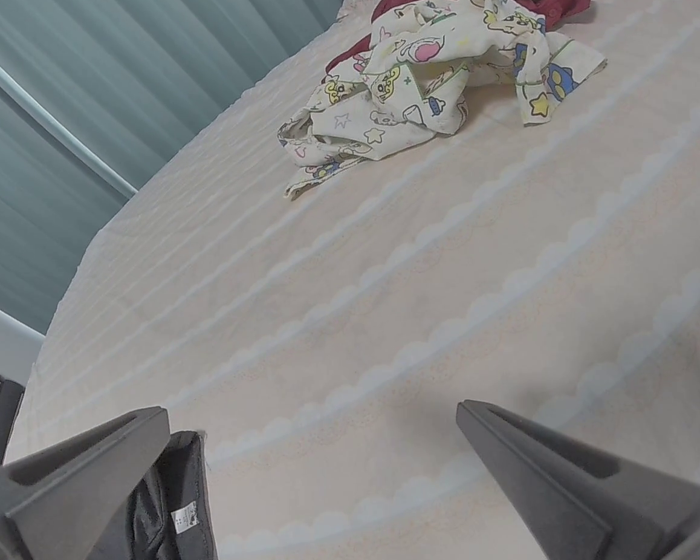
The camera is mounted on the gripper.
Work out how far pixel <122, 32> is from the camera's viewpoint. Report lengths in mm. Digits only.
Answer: 877
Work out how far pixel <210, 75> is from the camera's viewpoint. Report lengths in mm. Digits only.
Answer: 1158
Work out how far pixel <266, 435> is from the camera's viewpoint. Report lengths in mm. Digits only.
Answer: 227
